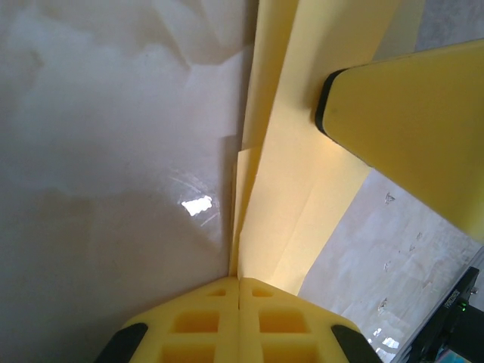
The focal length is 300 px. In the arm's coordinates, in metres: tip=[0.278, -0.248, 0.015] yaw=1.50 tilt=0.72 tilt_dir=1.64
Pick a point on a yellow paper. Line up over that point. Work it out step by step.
Yellow paper: pixel (308, 181)
Where the gripper would land: (235, 289)
Gap right in the picture ≈ 0.029 m
Gap up in the picture ≈ 0.030 m
Picture right, in the arm's axes = (cos(yaw), sin(yaw)) = (cos(1.50), sin(1.50)) = (0.071, 0.997)
Picture up, in the arm's axes = (-sin(yaw), cos(yaw)) = (-0.997, 0.071)
Move = gap right · picture right + gap up · picture up = 0.029 · (0.071, 0.997) + 0.030 · (-0.997, 0.071) = (-0.028, 0.031) m
Goal = tip + move = (0.278, -0.248) + (-0.028, 0.031) = (0.250, -0.217) m
Distance to move = √((-0.028)² + 0.031²) = 0.042 m
Lined up to begin with (within 0.02 m)? 0.042 ≥ 0.02, so no
